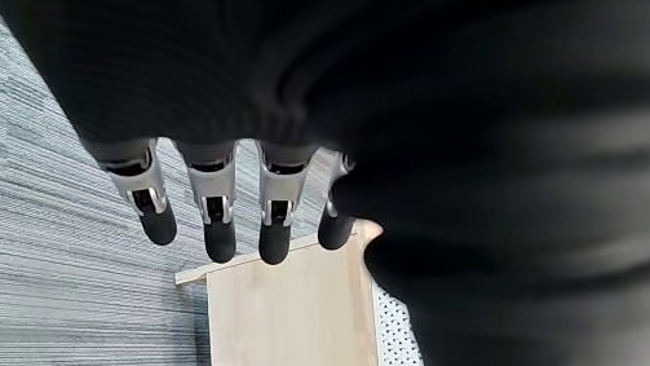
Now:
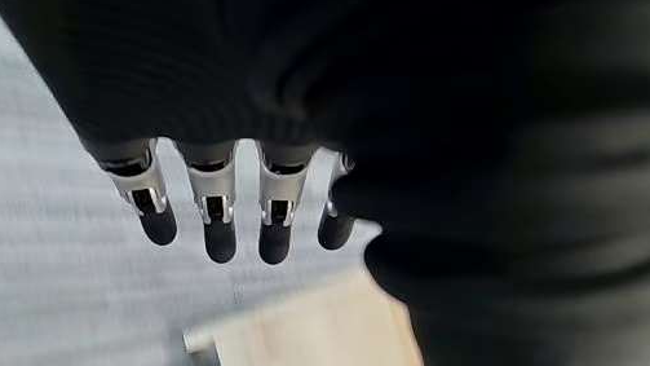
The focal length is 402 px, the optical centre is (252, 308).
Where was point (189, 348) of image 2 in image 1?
[178, 280]
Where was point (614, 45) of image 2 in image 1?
on the gripper
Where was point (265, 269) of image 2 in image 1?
hidden
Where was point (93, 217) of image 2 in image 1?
hidden
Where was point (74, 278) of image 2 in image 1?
[108, 196]
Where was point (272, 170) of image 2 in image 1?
on the gripper
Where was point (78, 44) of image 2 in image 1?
on the gripper
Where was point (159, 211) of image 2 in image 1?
on the gripper
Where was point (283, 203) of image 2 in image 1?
on the gripper
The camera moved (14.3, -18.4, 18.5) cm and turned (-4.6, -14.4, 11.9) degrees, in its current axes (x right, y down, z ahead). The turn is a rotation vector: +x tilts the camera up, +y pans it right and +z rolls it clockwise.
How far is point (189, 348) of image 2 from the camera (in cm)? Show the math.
Same point in image 1: (178, 280)
Lens distortion: small
Corrected for the turn = (178, 280) rotated by (4.6, 14.4, -11.9) degrees = (272, 253)
Shift in y = 253 - 348 = -95 px
Pixels from centre = 253 - 308 = -55 px
Depth = (focal length · move down - pixels from centre · move ahead) / shift = (402 · (-18.4) - (-55) · 18.5) / (-95) = (-7396.8 - (-1017.5)) / (-95) = -6379.3 / (-95) = 67.2 cm
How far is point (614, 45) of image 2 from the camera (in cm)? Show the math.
Same point in image 1: it moves with the camera, so can't triangulate
Depth ≈ 3.7 cm
